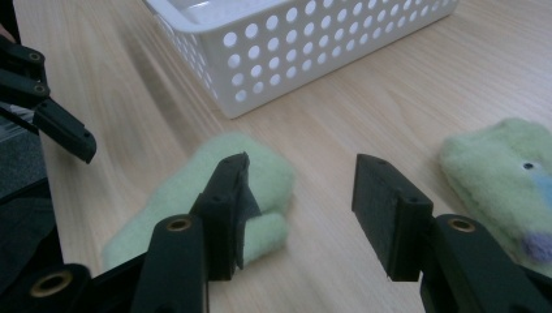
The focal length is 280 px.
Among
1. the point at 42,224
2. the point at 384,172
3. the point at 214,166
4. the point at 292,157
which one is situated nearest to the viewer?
the point at 384,172

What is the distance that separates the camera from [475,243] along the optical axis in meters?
0.060

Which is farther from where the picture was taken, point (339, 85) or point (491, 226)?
point (339, 85)

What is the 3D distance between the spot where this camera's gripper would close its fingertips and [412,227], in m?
0.050

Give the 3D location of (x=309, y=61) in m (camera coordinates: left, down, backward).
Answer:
(-0.027, -0.074, -0.222)

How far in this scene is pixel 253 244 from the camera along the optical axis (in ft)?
0.499

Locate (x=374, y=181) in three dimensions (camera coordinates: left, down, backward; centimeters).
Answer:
(-3.0, 0.8, -8.5)

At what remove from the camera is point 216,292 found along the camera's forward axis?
0.500 ft

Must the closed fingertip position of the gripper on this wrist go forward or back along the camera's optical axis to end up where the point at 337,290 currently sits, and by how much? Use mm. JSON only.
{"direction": "forward", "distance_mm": 37}

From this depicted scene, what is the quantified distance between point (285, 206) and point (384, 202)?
0.103 m

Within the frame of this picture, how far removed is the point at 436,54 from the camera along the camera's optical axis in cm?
25.9

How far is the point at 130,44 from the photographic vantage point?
29.8 centimetres

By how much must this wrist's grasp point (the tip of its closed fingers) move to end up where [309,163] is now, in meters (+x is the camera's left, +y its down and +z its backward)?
(-0.015, -0.001, -0.086)

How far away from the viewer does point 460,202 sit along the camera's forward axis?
17.5 cm

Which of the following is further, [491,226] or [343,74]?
[343,74]

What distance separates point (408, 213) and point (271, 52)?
15.4 centimetres

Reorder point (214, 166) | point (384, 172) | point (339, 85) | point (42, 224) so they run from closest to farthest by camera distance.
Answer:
point (384, 172) < point (214, 166) < point (339, 85) < point (42, 224)

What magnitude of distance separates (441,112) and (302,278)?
16.5 cm

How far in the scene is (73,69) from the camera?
279mm

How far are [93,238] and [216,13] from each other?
26.4cm

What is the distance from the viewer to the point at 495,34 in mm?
271

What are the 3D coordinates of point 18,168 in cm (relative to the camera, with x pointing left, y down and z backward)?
(95.8, 4.7, -105.0)

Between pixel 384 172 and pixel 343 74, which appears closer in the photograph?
pixel 384 172

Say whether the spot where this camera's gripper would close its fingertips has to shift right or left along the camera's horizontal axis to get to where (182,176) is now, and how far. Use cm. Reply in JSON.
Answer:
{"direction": "left", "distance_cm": 6.5}

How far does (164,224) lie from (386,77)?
0.762 ft

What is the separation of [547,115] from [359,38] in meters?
0.151

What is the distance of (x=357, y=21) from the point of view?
21.8cm
